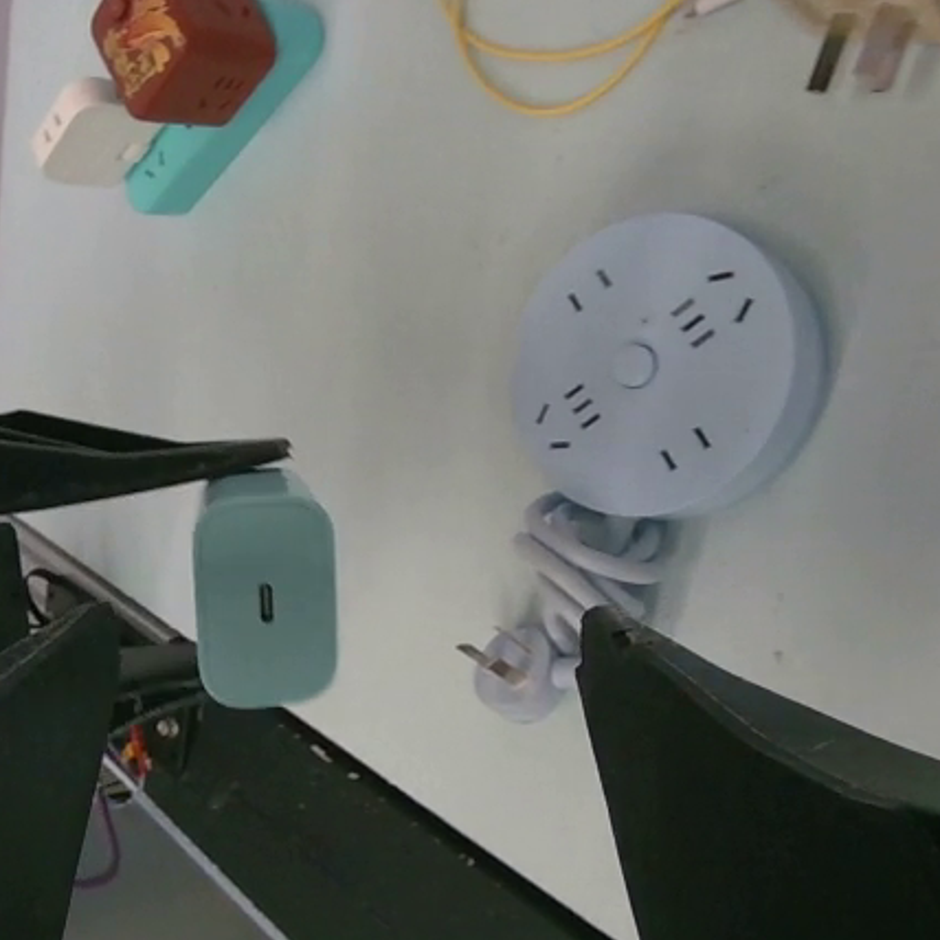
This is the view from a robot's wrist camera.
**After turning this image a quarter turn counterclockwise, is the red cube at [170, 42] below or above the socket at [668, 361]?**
below

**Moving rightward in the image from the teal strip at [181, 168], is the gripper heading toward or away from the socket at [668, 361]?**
toward

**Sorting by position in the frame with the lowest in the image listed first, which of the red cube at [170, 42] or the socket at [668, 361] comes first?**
the socket

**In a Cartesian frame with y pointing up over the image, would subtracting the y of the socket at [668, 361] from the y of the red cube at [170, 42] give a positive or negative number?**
positive

